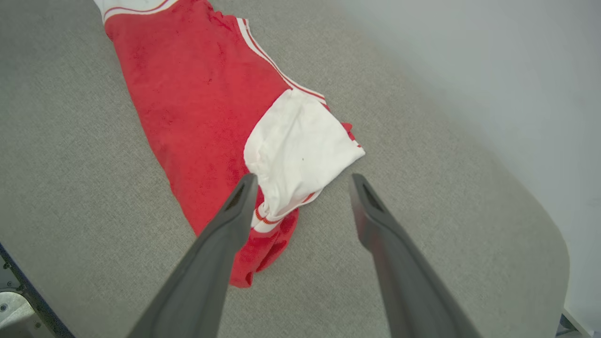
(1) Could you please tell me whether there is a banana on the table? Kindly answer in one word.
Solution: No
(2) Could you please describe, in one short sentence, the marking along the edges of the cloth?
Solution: The edges have a white border with a thin red stripe.
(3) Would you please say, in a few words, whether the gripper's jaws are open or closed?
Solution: Open
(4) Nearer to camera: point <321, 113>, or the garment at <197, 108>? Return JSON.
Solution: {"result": "garment at <197, 108>"}
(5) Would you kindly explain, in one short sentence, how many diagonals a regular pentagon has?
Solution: A regular pentagon has five diagonals.
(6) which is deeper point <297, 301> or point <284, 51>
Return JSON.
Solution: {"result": "point <284, 51>"}
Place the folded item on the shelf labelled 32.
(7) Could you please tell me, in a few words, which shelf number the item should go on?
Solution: Shelf 32
